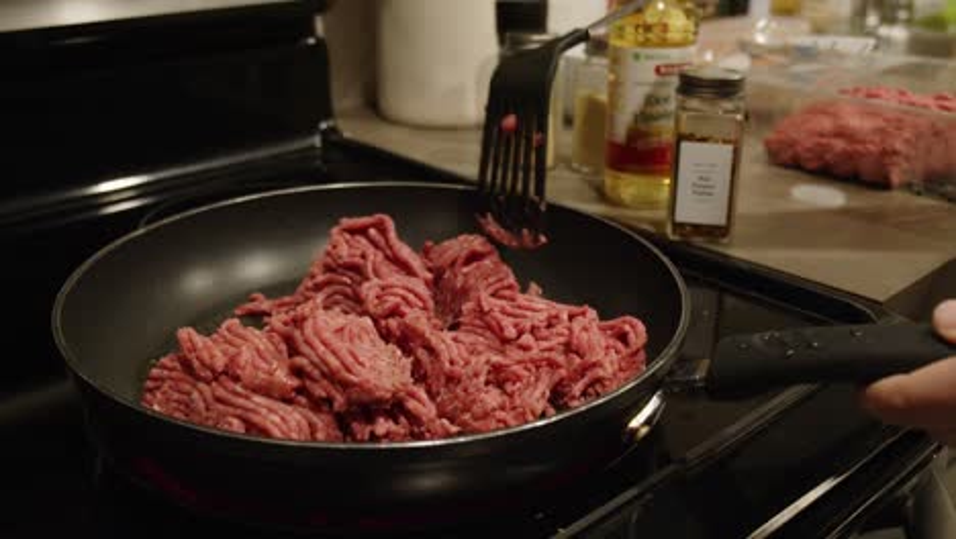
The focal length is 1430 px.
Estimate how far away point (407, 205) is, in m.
0.836
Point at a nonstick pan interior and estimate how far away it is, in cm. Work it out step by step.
Position in the image: (287, 246)
Edge pixels: (66, 288), (654, 252)
Size in the image = sqrt((654 - 66)^2 + (288 - 252)^2) = 589 px
Actual size: about 32.2 cm
Distance = focal length * actual size / size in the image = 1430 * 32.2 / 589 = 78.2 cm
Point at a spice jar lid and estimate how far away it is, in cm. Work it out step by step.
Position in the image: (709, 82)
Edge pixels: (681, 80), (742, 82)
Size in the image = sqrt((742 - 681)^2 + (82 - 80)^2) = 61 px
Actual size: about 3.4 cm
Distance = focal length * actual size / size in the image = 1430 * 3.4 / 61 = 79.7 cm
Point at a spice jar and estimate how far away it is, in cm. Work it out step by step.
Position in the image: (707, 154)
Edge pixels: (701, 239), (713, 66)
Size in the image = sqrt((713 - 701)^2 + (239 - 66)^2) = 173 px
Actual size: about 10.0 cm
Distance = focal length * actual size / size in the image = 1430 * 10.0 / 173 = 82.7 cm
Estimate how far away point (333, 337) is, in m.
0.660
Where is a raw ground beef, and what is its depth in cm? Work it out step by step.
Position in the image: (397, 350)
Edge pixels: (152, 370), (642, 329)
Size in the image = sqrt((642 - 152)^2 + (370 - 329)^2) = 492 px
Actual size: about 23.2 cm
Distance = focal length * actual size / size in the image = 1430 * 23.2 / 492 = 67.4 cm
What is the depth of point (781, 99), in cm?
101.4
